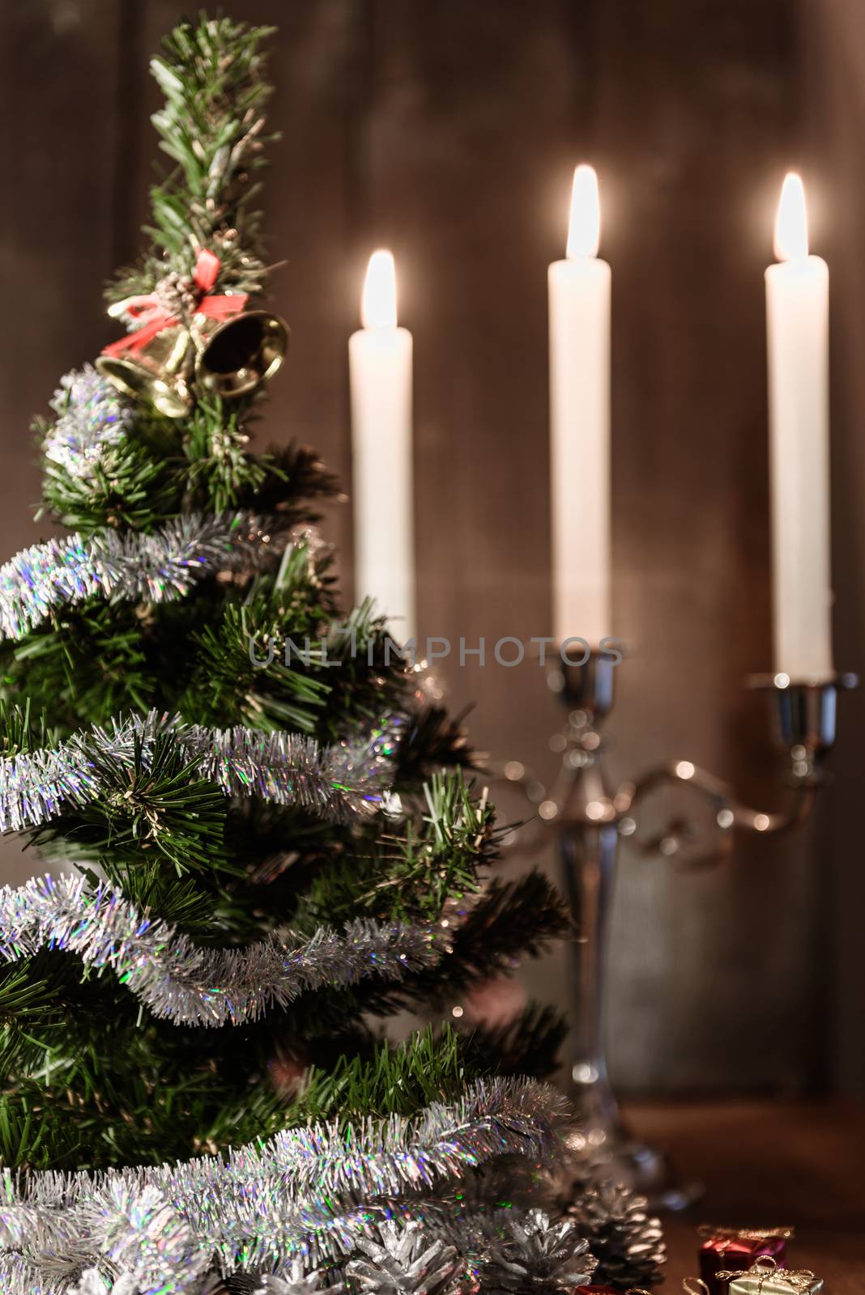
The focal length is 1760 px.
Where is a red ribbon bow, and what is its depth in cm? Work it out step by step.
Position in the image: (164, 317)
Edge pixels: (103, 347), (245, 293)
Size in the image = √((245 − 103)² + (347 − 293)²) = 152 px
Actual size ≈ 4.6 cm
Depth = focal length × actual size ÷ size in the image = 1760 × 4.6 ÷ 152 = 53.3 cm
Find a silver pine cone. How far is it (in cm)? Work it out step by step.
Position in the image: (620, 1236)
Edge pixels: (592, 1186), (649, 1285)
Size in the image = √((649 − 592)² + (1285 − 1186)²) = 114 px
Actual size ≈ 3.4 cm
Depth = focal length × actual size ÷ size in the image = 1760 × 3.4 ÷ 114 = 52.5 cm
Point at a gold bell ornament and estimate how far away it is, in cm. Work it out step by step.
Position in the image: (193, 343)
Edge pixels: (96, 362), (287, 329)
Size in the image = √((287 − 96)² + (362 − 329)²) = 194 px
Actual size ≈ 5.8 cm
Depth = focal length × actual size ÷ size in the image = 1760 × 5.8 ÷ 194 = 52.6 cm
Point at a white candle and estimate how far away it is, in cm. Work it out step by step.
Position in the image: (800, 443)
Edge pixels: (793, 175), (804, 677)
Size in the image = √((804 − 793)² + (677 − 175)²) = 502 px
Actual size ≈ 17.5 cm
Depth = focal length × actual size ÷ size in the image = 1760 × 17.5 ÷ 502 = 61.4 cm
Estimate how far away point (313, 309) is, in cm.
78.7
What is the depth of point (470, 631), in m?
0.785
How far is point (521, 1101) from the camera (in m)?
0.482
